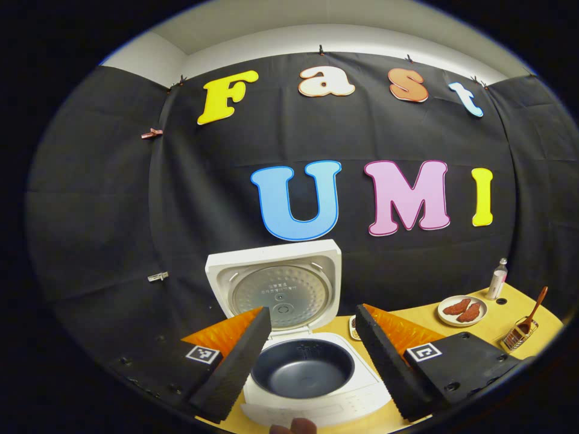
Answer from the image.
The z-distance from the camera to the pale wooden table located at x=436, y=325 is 39.2 cm.
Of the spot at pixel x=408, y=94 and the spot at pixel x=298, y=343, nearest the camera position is the spot at pixel x=298, y=343.
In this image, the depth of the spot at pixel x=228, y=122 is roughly 68.7 cm.
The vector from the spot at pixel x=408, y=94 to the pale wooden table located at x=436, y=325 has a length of 101.4 cm.
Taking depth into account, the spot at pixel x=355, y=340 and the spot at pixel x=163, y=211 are 92.6 cm apart.
